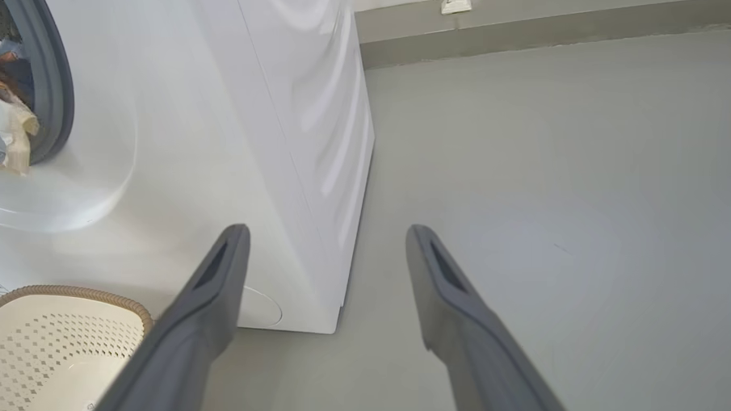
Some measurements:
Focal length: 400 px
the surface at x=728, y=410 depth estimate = 37.5 centimetres
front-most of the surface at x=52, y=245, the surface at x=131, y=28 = the surface at x=131, y=28
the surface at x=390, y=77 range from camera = 89.2 centimetres
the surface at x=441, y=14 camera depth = 91.5 centimetres
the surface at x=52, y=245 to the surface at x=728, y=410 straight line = 67.4 centimetres
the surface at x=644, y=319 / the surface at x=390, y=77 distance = 64.6 centimetres
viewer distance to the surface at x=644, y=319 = 44.4 centimetres
